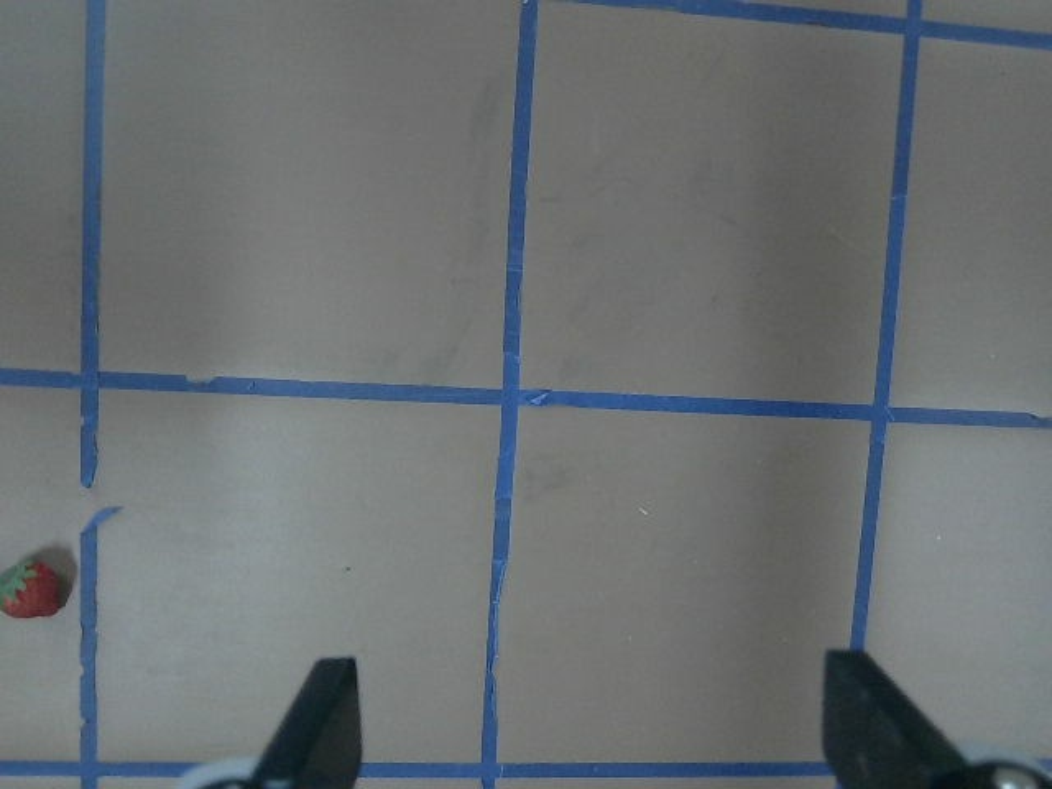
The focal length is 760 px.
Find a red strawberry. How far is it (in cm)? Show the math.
Pixel: (30, 582)
Edge pixels: (27, 563), (31, 617)
Size in the image = √((31 - 27)² + (617 - 563)²) = 54 px
Real size ≈ 3.1 cm
Distance = focal length × real size / size in the image = 760 × 3.1 / 54 = 43.6 cm
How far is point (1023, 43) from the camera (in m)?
0.475
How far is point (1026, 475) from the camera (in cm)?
50.0
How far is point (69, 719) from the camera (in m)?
0.456
